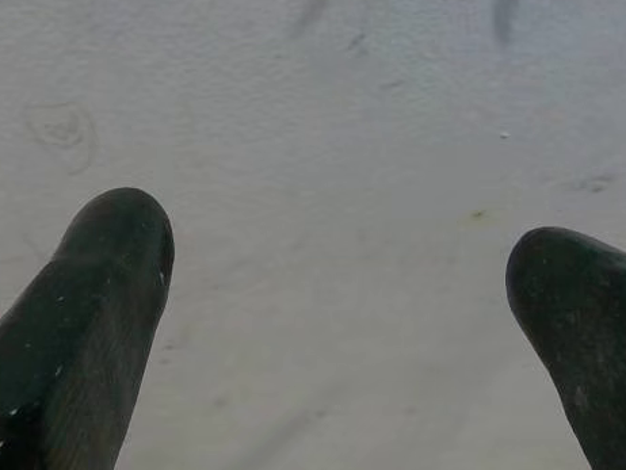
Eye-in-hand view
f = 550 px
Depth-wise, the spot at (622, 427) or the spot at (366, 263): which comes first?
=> spot at (622, 427)
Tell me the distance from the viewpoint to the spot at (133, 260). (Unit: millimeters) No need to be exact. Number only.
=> 83
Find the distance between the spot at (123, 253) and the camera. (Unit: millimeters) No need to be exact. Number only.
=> 81
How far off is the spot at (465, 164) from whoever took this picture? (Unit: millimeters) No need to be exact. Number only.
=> 311
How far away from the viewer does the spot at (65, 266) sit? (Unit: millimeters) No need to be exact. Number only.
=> 76
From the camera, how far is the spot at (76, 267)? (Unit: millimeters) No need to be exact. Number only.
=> 75
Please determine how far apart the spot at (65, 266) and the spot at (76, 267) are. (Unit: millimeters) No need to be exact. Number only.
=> 2
